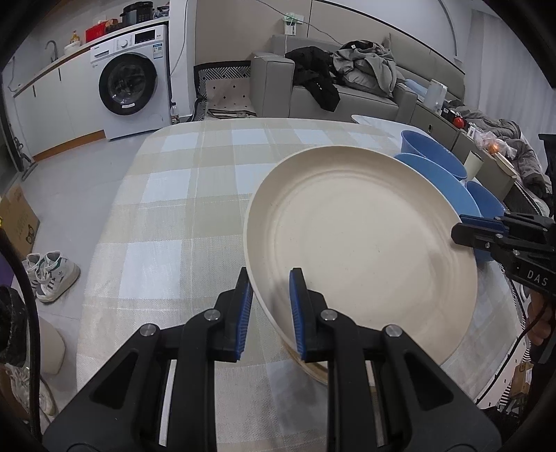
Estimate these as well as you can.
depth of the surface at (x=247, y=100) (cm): 240.0
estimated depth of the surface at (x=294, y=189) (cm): 19.4
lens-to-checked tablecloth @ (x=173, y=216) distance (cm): 33.5
